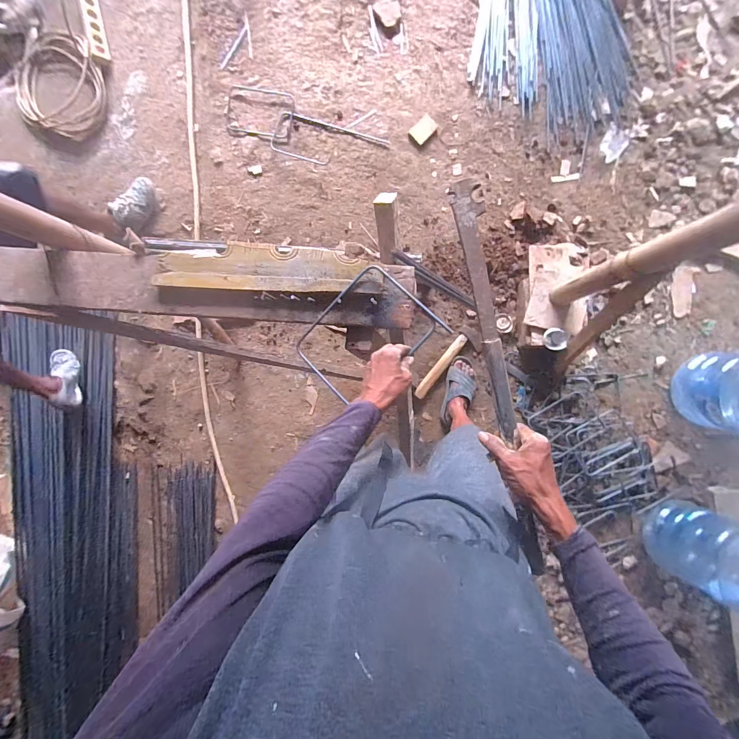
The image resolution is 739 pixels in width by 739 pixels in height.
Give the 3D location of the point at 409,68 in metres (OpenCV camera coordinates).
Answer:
(0.161, -1.206, 1.404)

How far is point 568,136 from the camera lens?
4.576 ft

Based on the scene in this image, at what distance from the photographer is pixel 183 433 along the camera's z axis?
1706 mm

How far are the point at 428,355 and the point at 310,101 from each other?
1.125 meters

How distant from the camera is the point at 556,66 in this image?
4.521ft

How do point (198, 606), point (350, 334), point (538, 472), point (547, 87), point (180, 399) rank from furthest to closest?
1. point (180, 399)
2. point (547, 87)
3. point (350, 334)
4. point (538, 472)
5. point (198, 606)

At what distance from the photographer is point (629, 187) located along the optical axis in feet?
4.568

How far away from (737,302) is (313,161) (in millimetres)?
1834

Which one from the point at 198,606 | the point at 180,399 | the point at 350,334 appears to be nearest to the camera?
the point at 198,606

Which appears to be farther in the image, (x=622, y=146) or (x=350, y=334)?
(x=622, y=146)

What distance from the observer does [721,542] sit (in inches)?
46.00

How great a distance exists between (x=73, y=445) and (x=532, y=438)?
232.3 centimetres

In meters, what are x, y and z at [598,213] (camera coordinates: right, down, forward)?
(0.924, -0.628, 1.411)

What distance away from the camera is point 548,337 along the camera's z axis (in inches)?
50.59

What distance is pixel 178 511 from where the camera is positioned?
1.758 meters

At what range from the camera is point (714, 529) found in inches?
51.69

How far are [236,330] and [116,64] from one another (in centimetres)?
125.1

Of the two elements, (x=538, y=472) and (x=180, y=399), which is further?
(x=180, y=399)

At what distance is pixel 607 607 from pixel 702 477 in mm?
1565

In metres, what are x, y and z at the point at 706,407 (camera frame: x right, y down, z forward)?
(1.198, 0.135, 1.246)

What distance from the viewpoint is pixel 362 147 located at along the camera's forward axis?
1409mm

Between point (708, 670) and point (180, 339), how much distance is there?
2494 millimetres
